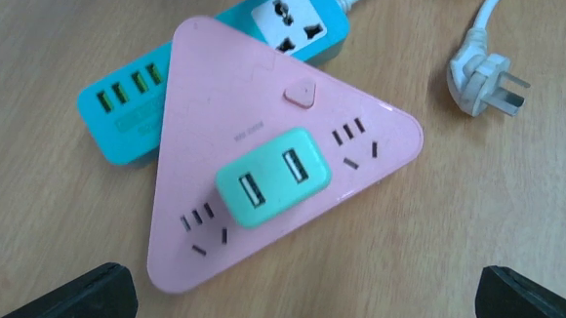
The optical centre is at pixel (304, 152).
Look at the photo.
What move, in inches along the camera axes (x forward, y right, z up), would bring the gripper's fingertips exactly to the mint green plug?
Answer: (1.7, -0.3, 1.1)
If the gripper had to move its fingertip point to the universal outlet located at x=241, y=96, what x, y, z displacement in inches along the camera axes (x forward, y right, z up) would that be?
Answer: (3.6, -1.2, 2.4)
